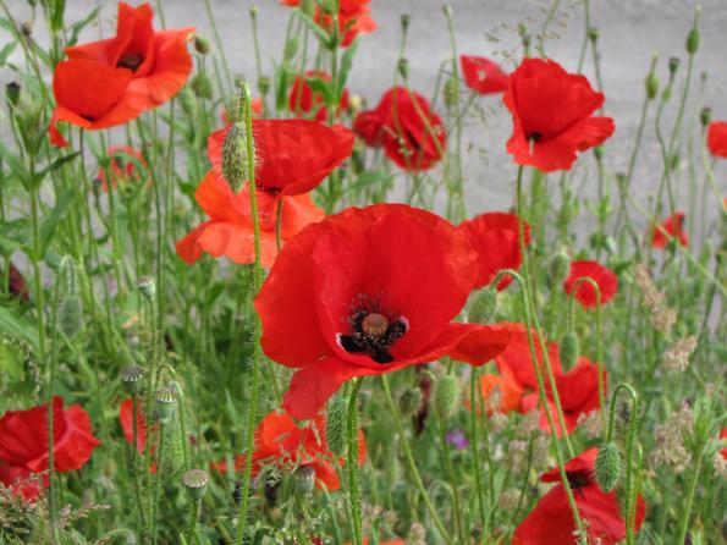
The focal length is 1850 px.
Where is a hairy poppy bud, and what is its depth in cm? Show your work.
Pixel: (235, 158)
Edges: (233, 192), (236, 124)
Span in the image = sqrt((236 - 233)^2 + (192 - 124)^2) = 68 px
Real span: about 2.1 cm
Depth = focal length * real span / span in the image = 1850 * 2.1 / 68 = 57.1 cm
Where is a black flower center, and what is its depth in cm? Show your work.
Pixel: (372, 330)
Edges: (351, 312), (392, 357)
Span in the image = sqrt((392 - 351)^2 + (357 - 312)^2) = 61 px
Real span: about 1.9 cm
Depth = focal length * real span / span in the image = 1850 * 1.9 / 61 = 57.6 cm
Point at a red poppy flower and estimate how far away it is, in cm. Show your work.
Pixel: (370, 299)
Edges: (263, 336), (475, 265)
Span in the image = sqrt((475 - 263)^2 + (336 - 265)^2) = 224 px
Real span: about 6.8 cm
Depth = focal length * real span / span in the image = 1850 * 6.8 / 224 = 56.2 cm
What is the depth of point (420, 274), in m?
0.57
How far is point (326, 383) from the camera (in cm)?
54.2
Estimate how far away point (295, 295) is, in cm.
55.8
